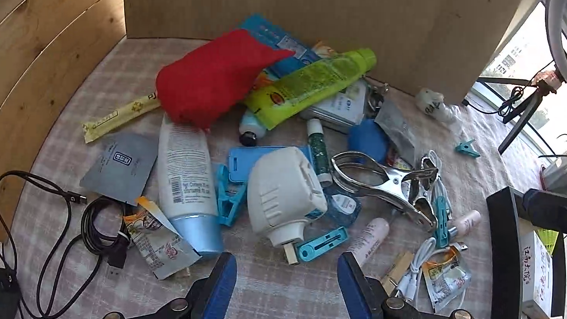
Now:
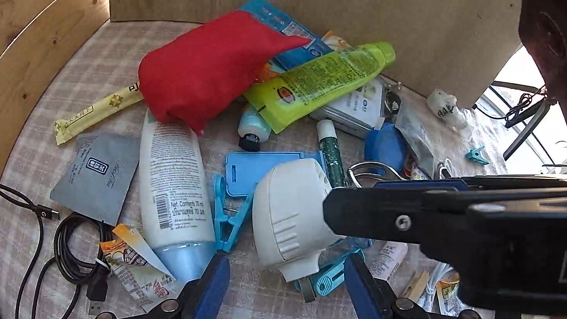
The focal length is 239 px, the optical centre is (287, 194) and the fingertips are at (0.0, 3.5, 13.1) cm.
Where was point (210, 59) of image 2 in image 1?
[214, 72]
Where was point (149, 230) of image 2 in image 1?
[165, 204]
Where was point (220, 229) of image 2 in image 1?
[222, 207]
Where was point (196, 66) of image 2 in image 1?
[202, 78]
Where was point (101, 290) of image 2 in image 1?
[120, 258]
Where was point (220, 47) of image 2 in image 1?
[222, 62]
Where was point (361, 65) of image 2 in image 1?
[343, 70]
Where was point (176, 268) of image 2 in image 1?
[185, 233]
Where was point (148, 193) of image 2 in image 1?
[165, 176]
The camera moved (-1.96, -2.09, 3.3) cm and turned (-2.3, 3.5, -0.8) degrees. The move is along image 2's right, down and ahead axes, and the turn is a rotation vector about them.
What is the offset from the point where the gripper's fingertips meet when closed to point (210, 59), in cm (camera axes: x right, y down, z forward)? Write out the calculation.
Same point in image 1: (214, 72)
Lens distortion: large, but it mostly cancels out here
Corrected for the turn = (214, 72) rotated by (2.3, -3.5, 0.8) degrees = (198, 56)
Shift in x = 198 - 210 = -12 px
Pixels from centre = 198 - 287 = -89 px
Depth = (focal length * move right - pixels from centre * move ahead) / shift = (239 * (-1.96) - (-89) * 3.3) / (-12) = (-468.44 - (-293.7)) / (-12) = -174.74 / (-12) = 14.6 cm
Right of the camera: about -5.5 cm
Down from the camera: about -9.7 cm
Offset = (right, down, depth) - fingertips = (-5.5, -9.7, 14.6) - (0.0, 3.5, 13.1) = (-5.5, -13.2, 1.5) cm
Between the fingers? no
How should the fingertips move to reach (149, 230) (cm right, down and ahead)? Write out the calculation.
Same point in image 1: (165, 204)
Lens distortion: too large to triangulate
Depth: about 12.2 cm
Right of the camera: about -8.1 cm
Down from the camera: about 2.1 cm
Offset = (right, down, depth) - fingertips = (-8.1, 2.1, 12.2) - (0.0, 3.5, 13.1) = (-8.1, -1.4, -0.9) cm
Between the fingers? no
